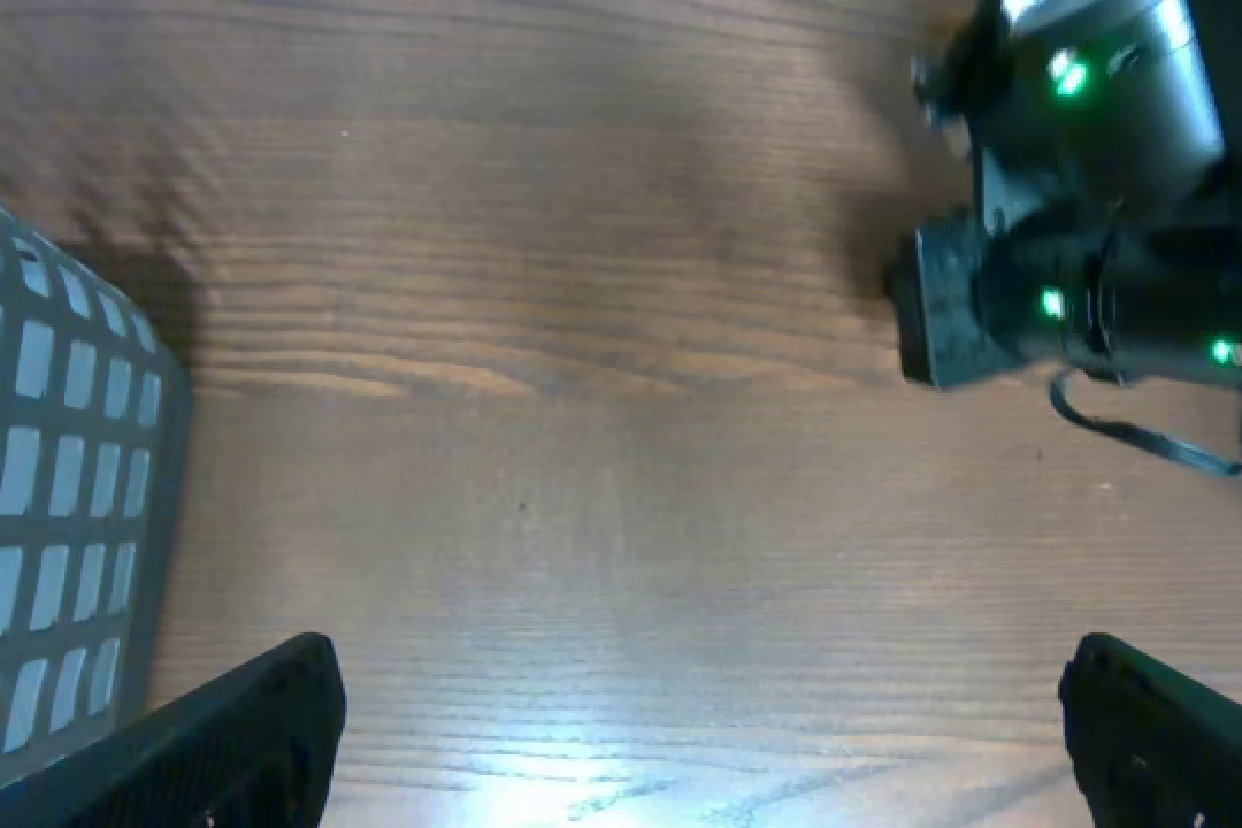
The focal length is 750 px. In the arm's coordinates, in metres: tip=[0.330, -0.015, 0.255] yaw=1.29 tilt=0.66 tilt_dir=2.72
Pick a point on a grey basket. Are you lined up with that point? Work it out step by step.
Grey basket: pixel (70, 378)
Where the gripper would land if lowered straight down: (632, 594)
Gap right in the image ≈ -0.193 m
Gap up in the image ≈ 0.073 m
Image right, in the arm's axes = (cos(yaw), sin(yaw)) = (cos(1.29), sin(1.29)) = (0.277, 0.961)
Image up, in the arm's axes = (-sin(yaw), cos(yaw)) = (-0.961, 0.277)
Move = gap right × image right + gap up × image up = -0.193 × (0.277, 0.961) + 0.073 × (-0.961, 0.277) = (-0.124, -0.165) m
Goal = tip + move = (0.330, -0.015) + (-0.124, -0.165) = (0.206, -0.180) m
Length of the move = √((-0.124)² + (-0.165)²) = 0.206 m
Lined up (within 0.02 m)? 0.206 ≥ 0.02, so no
